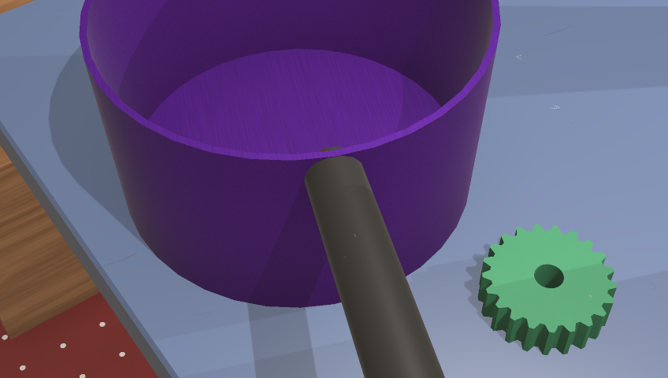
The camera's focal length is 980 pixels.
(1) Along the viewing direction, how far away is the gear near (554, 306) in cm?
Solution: 39.7 cm
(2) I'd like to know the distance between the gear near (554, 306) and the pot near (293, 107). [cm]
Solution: 16.9 cm
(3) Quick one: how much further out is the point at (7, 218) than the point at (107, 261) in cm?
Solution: 64.3 cm
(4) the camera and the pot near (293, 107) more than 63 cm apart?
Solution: No
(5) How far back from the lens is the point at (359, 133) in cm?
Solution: 48.0 cm
